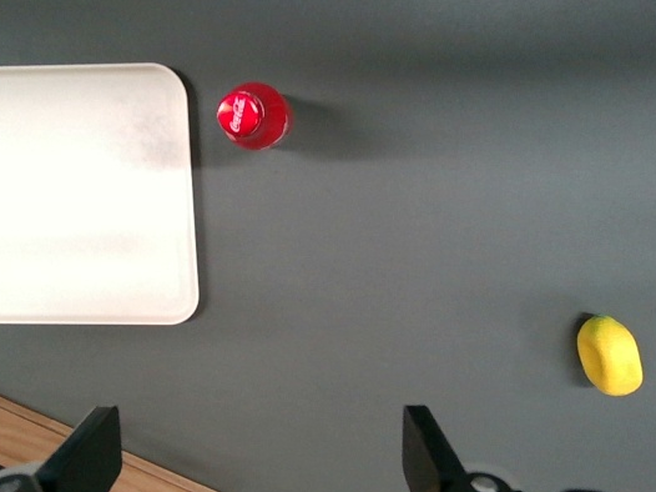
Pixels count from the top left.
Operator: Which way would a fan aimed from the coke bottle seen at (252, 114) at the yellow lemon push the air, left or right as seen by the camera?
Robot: Right
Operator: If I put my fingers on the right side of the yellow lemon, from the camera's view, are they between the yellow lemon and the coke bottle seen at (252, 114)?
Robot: No
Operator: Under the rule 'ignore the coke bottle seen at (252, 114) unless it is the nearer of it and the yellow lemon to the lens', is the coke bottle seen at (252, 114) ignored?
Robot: No
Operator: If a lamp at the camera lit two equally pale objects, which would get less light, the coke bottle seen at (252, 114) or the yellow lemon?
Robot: The yellow lemon
